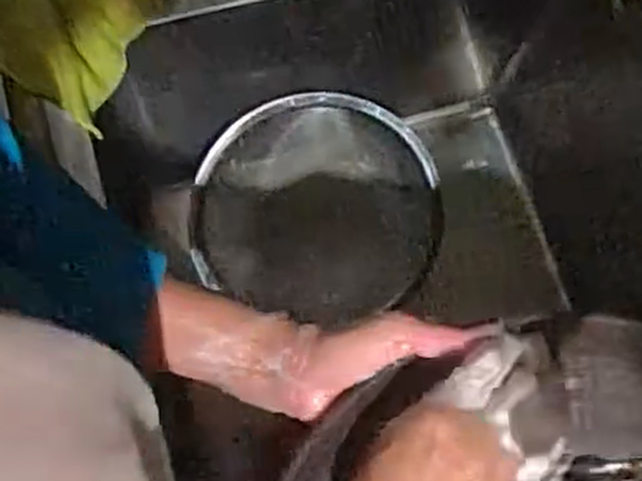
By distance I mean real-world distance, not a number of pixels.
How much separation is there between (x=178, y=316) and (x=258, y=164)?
0.37m

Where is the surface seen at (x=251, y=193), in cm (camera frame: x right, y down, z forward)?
(-6.9, -4.7, 85.5)

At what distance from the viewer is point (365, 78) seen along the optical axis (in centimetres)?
75.0

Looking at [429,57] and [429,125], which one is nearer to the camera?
[429,57]

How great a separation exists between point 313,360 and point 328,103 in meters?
0.35

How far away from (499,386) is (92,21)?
1.218 ft

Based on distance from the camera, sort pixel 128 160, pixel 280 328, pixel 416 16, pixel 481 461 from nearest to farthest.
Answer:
pixel 481 461 → pixel 280 328 → pixel 416 16 → pixel 128 160

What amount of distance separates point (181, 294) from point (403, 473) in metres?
0.16

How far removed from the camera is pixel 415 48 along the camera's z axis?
0.73 meters

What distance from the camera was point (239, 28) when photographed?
0.68 metres

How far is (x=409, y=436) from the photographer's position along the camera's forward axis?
42.8 centimetres

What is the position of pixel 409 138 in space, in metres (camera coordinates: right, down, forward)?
(0.081, -0.094, 0.791)

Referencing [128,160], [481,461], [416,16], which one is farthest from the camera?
[128,160]

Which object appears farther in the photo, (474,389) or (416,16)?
(416,16)

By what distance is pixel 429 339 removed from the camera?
46.6 centimetres

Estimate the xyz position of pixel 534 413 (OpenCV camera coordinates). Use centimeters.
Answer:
(10.9, 8.9, 44.2)

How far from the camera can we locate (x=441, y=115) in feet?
2.90

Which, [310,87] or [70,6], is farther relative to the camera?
[310,87]

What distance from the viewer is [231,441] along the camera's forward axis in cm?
66.0

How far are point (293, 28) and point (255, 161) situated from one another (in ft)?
0.56

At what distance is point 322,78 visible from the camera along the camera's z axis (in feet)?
2.44

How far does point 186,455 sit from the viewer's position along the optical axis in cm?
65.8

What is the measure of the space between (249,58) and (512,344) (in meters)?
0.36
